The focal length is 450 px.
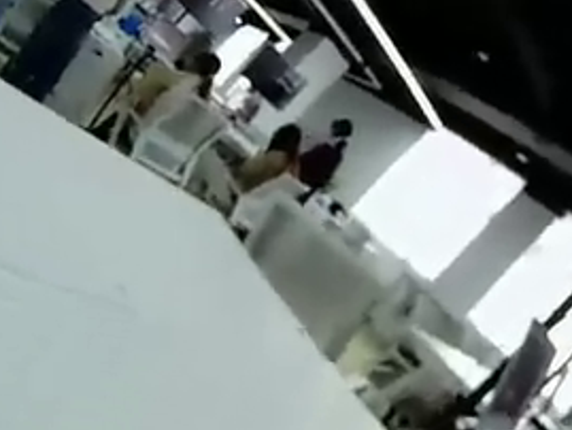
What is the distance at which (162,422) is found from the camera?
39.3cm

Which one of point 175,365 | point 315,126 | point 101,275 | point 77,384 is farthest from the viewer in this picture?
point 315,126

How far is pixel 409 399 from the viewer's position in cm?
205.4

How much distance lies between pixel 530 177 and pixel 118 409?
17.704ft

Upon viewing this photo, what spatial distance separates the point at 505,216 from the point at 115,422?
17.036ft

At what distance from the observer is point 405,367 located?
85.54 inches

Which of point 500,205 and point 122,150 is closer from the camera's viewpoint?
point 122,150

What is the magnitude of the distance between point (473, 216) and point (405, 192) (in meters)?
0.939

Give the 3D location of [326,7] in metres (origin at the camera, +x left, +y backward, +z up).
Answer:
(-0.334, -5.469, 2.715)

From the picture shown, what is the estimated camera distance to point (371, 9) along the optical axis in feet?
13.939

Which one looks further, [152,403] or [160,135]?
[160,135]

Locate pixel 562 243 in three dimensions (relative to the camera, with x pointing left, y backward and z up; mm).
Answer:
(-3023, -4308, -238)

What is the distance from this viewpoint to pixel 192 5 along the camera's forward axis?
3.018 meters

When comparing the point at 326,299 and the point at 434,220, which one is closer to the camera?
the point at 326,299

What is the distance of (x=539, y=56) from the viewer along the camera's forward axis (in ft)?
10.077

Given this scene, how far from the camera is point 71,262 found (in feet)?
1.692

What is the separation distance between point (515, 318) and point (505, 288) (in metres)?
0.367

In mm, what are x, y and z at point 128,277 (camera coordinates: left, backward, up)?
(222, -595, -75)

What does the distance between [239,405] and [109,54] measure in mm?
2911

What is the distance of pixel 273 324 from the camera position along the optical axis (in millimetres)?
832

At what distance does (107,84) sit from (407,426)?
293.3cm

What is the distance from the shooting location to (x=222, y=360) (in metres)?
0.585

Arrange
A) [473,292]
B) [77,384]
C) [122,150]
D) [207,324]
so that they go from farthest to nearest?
[473,292] → [122,150] → [207,324] → [77,384]
